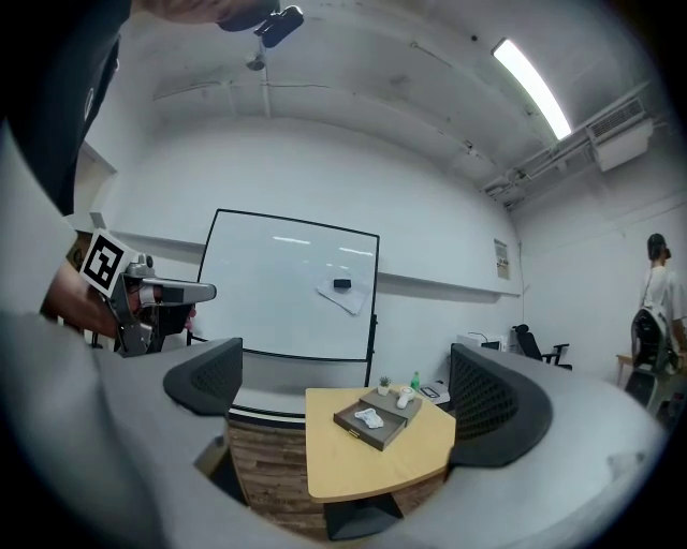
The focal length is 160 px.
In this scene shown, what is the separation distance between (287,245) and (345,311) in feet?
1.933

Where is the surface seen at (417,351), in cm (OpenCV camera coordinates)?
(76.5, 83.7, 150.7)

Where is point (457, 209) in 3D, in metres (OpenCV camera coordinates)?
(1.576, -0.855, 1.889)

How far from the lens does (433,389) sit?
1004mm

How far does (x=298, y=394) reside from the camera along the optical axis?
1.176m

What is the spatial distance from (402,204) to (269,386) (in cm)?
216.2

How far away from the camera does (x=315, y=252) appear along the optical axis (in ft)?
3.526

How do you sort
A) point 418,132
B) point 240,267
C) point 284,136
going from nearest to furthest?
point 240,267
point 284,136
point 418,132

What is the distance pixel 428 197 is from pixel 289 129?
1.833 meters

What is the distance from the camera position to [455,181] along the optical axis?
2.022 metres

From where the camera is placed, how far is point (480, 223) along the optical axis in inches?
78.85

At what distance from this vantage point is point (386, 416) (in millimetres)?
521

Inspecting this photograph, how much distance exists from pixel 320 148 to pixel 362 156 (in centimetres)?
47.4

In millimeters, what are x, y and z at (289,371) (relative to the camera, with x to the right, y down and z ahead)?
(-455, 840, 1189)

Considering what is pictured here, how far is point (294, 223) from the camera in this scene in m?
1.072

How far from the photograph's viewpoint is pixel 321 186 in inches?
54.59

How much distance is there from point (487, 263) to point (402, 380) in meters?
1.987

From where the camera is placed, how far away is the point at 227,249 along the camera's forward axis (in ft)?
3.059

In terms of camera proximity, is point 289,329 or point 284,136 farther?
point 284,136

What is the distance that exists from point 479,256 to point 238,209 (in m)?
2.836

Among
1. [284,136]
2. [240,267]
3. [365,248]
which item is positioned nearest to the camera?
[240,267]

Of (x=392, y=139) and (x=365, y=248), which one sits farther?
(x=392, y=139)
